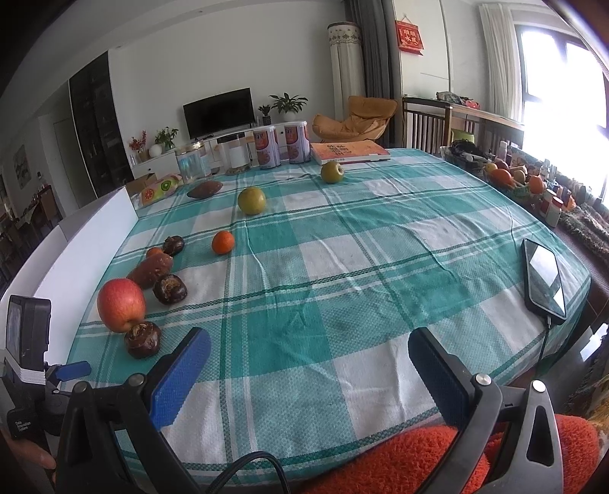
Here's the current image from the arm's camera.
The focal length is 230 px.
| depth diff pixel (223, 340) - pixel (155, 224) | -0.23 m. |
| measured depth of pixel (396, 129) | 2.15 m. |
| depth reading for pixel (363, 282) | 0.25 m. |
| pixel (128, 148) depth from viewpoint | 2.12 m. |
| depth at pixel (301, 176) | 0.53 m. |
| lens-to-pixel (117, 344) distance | 0.20 m. |
